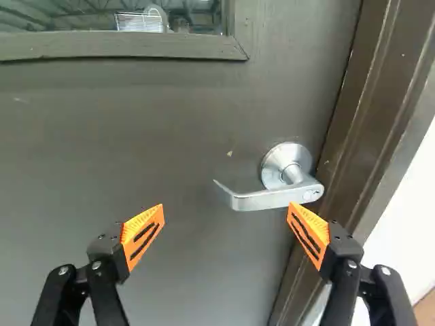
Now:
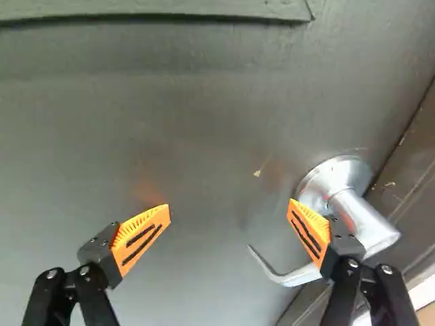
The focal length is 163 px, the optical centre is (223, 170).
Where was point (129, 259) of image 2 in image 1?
moved
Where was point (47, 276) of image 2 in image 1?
on the gripper
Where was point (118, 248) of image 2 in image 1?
moved
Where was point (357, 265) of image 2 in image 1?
on the gripper
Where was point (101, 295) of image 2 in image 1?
on the gripper
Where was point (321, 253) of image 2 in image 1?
on the gripper
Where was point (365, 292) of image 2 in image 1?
on the gripper
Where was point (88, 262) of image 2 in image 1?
on the gripper
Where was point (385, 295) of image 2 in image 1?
on the gripper
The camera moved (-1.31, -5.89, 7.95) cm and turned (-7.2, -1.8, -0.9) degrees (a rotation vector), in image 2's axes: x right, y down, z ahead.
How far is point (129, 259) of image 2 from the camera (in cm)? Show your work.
Same point in image 1: it moved, so can't triangulate
Estimated depth: about 12.5 cm
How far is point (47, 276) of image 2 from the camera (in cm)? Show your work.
Same point in image 1: it moves with the camera, so can't triangulate
Estimated depth: about 9.6 cm
